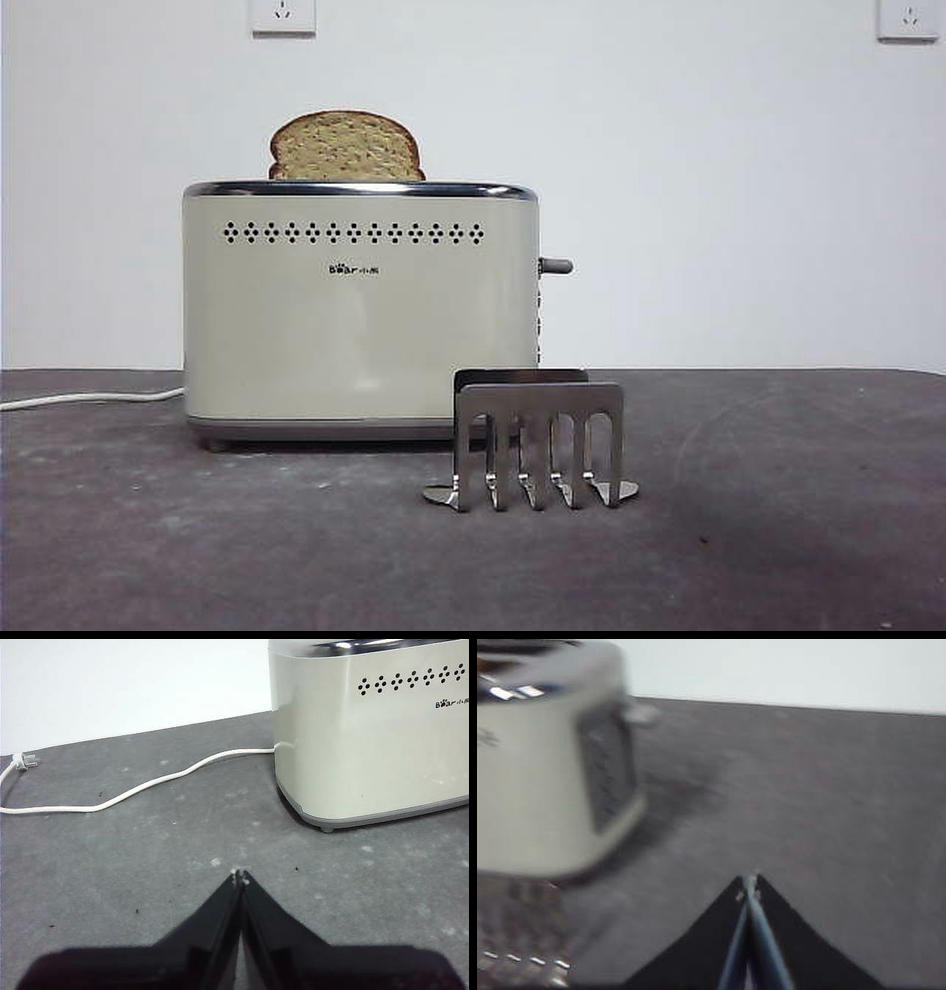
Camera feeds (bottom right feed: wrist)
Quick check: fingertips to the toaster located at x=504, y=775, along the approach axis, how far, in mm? about 242 mm
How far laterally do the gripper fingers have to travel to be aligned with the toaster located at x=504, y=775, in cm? 17.6 cm to the left
